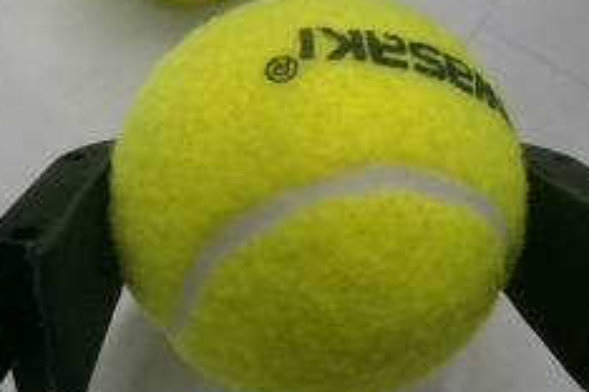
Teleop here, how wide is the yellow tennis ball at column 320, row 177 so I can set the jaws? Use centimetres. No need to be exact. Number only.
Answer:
6
